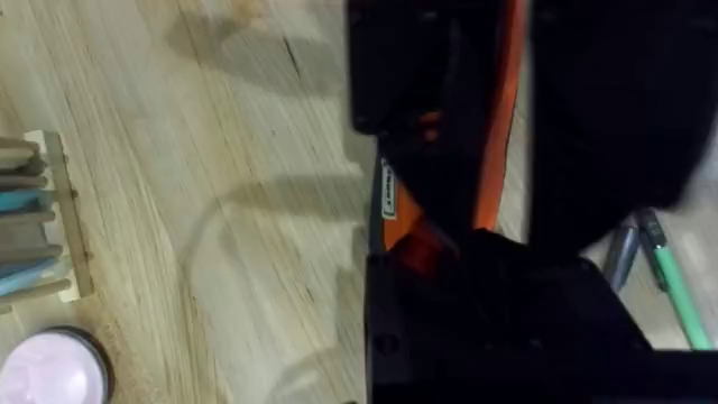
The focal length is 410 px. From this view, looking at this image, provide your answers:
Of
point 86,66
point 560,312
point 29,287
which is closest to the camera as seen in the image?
point 560,312

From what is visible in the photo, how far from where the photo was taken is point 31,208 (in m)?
0.282

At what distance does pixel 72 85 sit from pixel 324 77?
0.192m

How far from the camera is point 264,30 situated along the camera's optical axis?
300 millimetres

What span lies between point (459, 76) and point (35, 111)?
12.87 inches

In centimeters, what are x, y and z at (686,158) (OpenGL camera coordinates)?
(10.1, 1.5, -12.6)

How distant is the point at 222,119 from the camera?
0.302 m

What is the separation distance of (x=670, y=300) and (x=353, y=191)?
23.1 cm

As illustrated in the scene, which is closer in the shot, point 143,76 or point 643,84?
point 643,84

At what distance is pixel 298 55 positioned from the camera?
29.8 centimetres

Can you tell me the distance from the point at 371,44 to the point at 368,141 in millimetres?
147

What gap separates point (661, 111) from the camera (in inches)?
4.68

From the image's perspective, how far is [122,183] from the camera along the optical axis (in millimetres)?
307

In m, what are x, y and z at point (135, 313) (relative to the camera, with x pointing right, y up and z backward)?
(-0.165, -0.080, -0.306)

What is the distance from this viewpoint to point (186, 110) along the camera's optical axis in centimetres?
30.4

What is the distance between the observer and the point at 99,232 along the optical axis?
1.010 feet

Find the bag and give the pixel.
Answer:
[502,124]

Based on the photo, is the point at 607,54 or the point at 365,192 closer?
the point at 607,54

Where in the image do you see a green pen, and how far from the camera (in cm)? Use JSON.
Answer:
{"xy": [677, 288], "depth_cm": 27.5}
